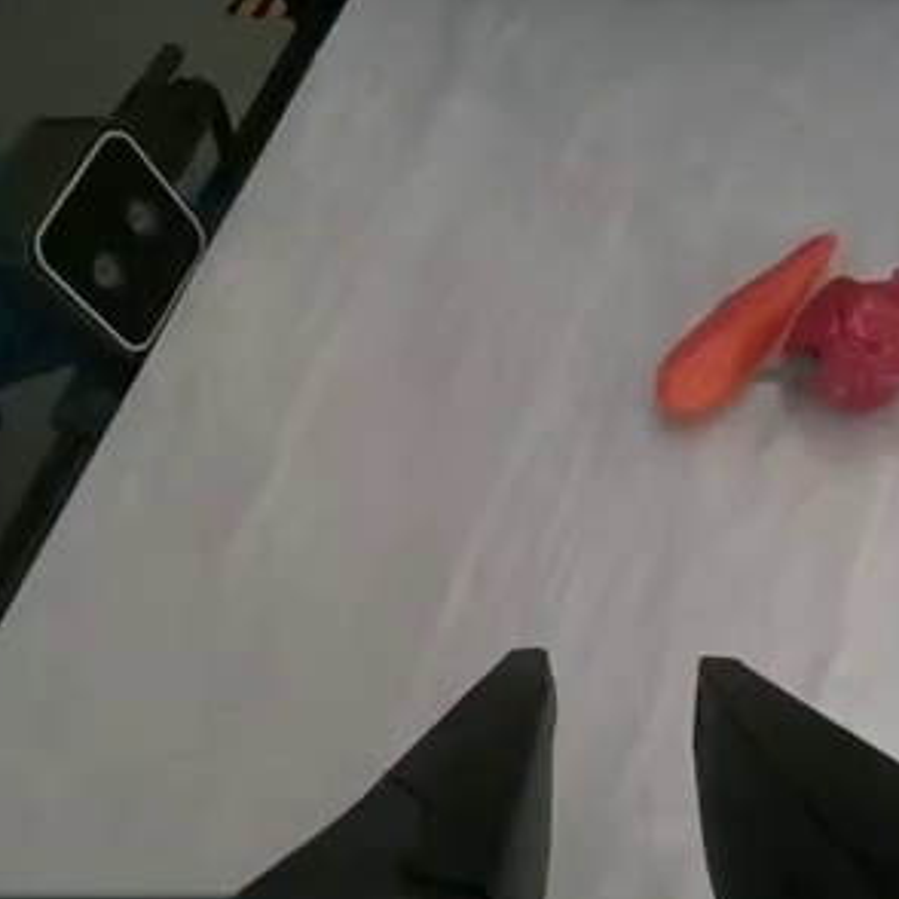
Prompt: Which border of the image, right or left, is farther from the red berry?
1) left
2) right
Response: 1

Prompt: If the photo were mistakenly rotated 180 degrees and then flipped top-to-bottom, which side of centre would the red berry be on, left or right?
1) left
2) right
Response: 1

